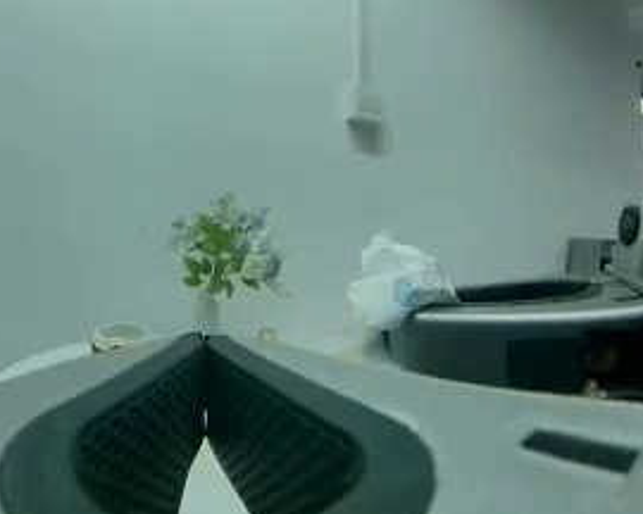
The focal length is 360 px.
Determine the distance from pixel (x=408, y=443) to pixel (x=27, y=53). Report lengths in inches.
35.6
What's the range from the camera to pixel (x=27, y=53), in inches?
20.2
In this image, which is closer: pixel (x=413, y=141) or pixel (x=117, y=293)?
pixel (x=117, y=293)
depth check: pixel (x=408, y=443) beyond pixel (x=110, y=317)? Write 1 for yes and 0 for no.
0
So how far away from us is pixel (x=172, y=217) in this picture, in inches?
28.8
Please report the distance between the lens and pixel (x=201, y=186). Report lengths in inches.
29.5
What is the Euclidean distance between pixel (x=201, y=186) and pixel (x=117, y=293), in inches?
12.0
